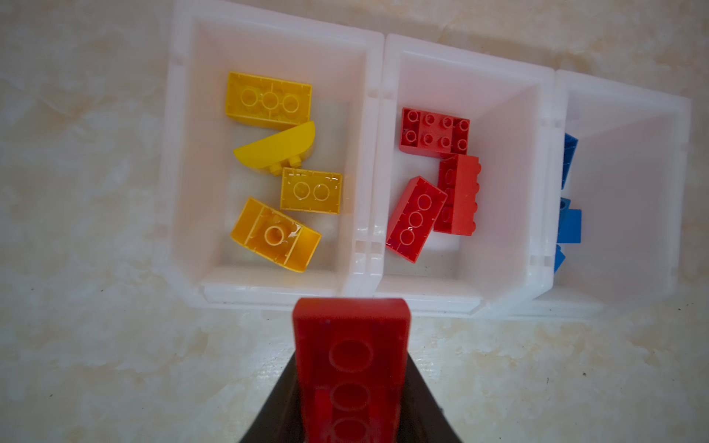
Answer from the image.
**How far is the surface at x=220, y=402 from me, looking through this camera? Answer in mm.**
Relative to the camera, the surface at x=220, y=402 sits at a depth of 216 millimetres.

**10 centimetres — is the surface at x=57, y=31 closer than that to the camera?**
no

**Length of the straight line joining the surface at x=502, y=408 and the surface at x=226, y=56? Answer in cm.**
The distance of the surface at x=502, y=408 from the surface at x=226, y=56 is about 39 centimetres.

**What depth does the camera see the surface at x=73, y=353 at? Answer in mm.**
The surface at x=73, y=353 is at a depth of 200 millimetres.

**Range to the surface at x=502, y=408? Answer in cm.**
From where the picture was taken, the surface at x=502, y=408 is about 26 centimetres away.

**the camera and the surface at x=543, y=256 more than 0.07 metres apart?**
yes

